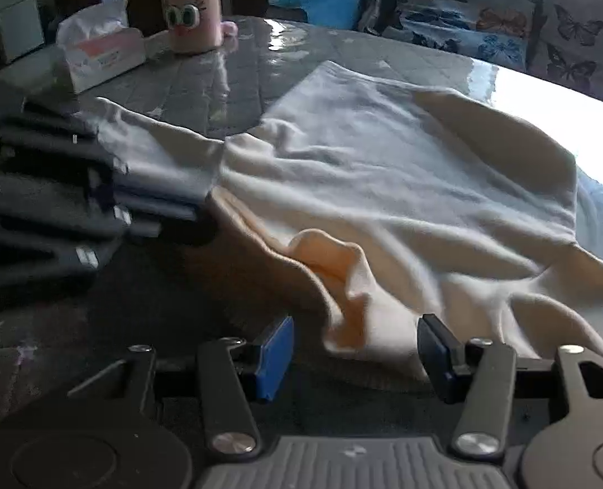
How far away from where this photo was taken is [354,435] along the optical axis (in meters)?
0.17

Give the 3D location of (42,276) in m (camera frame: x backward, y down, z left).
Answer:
(-0.115, 0.011, 0.084)

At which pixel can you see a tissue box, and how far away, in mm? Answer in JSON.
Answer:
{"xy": [101, 51], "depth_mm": 479}

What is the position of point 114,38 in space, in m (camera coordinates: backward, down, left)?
(-0.487, -0.281, 0.273)

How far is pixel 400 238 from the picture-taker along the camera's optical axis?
0.25 metres

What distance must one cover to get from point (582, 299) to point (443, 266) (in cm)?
9.2

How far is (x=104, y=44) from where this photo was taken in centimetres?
47.9

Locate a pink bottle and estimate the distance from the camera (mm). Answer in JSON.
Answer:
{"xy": [191, 4], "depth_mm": 500}

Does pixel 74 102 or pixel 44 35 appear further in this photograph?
pixel 44 35

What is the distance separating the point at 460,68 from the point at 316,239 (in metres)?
0.42

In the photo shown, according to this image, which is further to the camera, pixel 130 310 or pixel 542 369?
pixel 130 310

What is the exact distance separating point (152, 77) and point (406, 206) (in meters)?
0.40

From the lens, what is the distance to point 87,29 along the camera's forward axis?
0.48m

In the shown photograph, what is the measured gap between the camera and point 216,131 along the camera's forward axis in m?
0.37

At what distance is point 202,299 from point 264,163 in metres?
0.13

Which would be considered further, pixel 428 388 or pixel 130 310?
pixel 130 310

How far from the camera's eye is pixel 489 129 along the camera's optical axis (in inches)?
12.85

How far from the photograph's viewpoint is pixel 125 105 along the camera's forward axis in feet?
1.43

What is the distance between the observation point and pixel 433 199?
0.28 m
